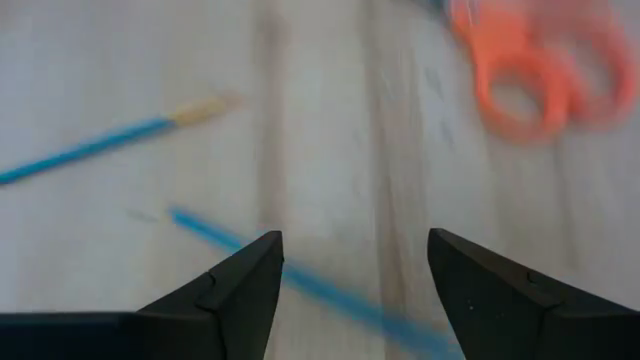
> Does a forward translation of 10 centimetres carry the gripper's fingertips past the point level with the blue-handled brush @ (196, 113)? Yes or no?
yes
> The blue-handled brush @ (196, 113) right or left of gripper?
left
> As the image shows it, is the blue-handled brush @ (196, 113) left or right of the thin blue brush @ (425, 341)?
left
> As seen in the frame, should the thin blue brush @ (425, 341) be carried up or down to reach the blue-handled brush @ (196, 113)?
up
